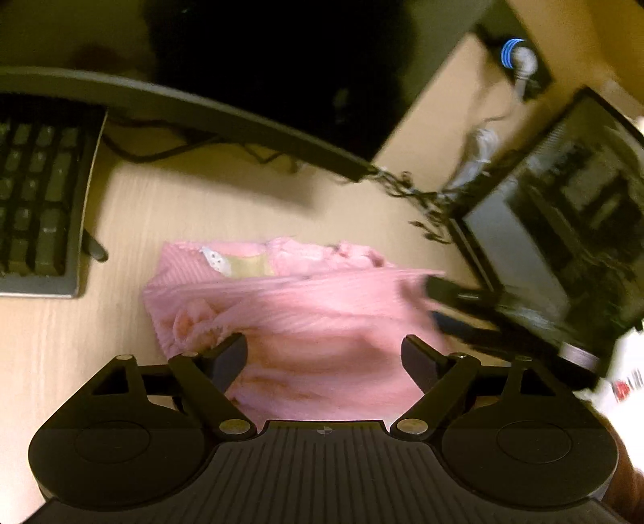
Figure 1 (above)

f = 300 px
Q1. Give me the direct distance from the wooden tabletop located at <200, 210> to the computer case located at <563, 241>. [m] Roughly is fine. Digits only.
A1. 0.50

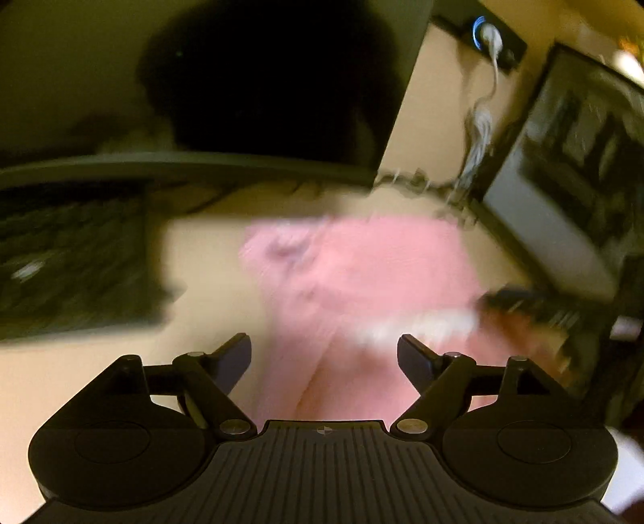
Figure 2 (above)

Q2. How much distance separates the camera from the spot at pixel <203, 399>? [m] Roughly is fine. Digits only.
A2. 0.07

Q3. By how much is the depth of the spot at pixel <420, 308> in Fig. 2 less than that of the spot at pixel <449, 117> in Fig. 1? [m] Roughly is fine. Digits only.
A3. 0.13

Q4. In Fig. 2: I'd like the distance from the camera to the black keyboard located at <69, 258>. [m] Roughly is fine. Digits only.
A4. 0.16

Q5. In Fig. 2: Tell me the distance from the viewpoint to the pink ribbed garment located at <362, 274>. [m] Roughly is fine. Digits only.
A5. 0.30

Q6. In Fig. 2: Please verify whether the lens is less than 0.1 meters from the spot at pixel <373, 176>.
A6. No.

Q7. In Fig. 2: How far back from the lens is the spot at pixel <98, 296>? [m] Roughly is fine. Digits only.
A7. 0.16

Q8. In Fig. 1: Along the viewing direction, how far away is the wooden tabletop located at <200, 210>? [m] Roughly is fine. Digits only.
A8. 0.23

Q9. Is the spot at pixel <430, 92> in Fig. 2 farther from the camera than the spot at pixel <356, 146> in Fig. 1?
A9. Yes.

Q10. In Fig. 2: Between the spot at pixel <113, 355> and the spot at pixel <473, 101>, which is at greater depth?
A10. spot at pixel <473, 101>

